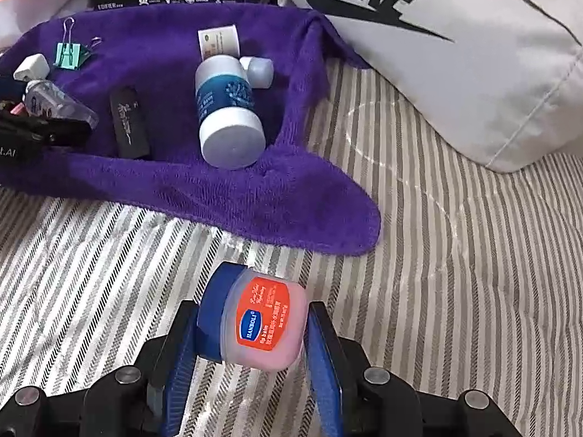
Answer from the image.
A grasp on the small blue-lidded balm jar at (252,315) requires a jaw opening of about 3.6 centimeters.
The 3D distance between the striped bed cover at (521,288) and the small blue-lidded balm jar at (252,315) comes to 16.4 centimeters.
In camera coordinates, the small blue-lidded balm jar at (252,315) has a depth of 10.8 centimeters.
